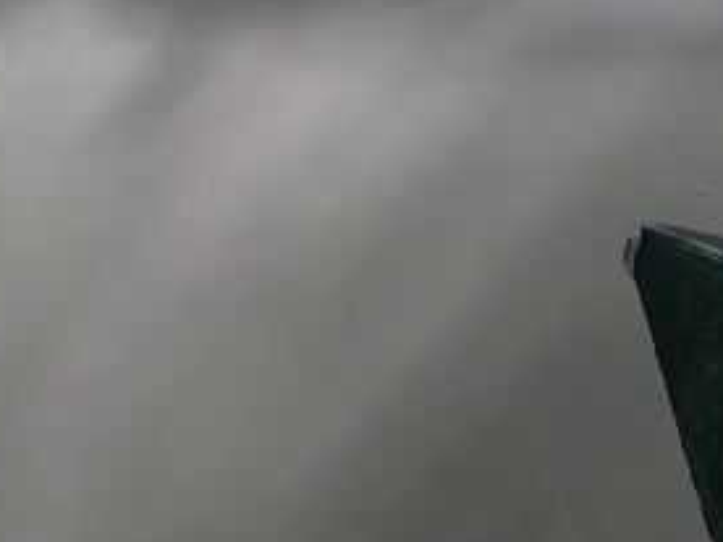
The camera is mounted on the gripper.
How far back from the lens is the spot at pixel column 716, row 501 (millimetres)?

The camera is 97 millimetres from the spot at pixel column 716, row 501.

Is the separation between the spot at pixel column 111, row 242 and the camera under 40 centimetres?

yes

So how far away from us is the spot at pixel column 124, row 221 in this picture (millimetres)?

About 192 millimetres from the camera.

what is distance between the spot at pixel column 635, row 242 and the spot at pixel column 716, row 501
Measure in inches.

My estimate is 1.0 inches.

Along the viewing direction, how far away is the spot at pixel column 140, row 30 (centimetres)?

The camera is 22.2 centimetres from the spot at pixel column 140, row 30.

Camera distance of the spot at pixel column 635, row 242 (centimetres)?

Its depth is about 10.7 centimetres.

